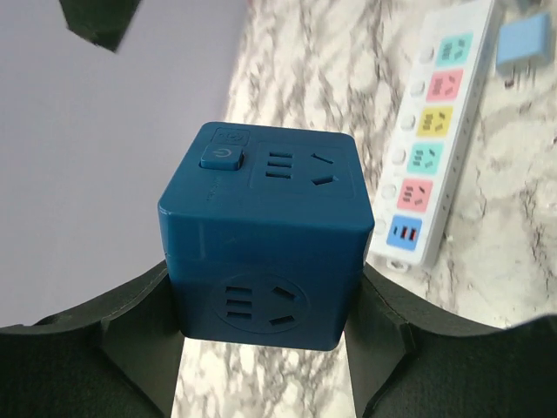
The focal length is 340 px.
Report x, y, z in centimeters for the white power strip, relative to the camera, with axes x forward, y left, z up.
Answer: (36.9, -15.8, 6.4)
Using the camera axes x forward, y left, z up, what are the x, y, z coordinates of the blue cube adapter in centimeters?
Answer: (8.9, 0.4, -0.1)
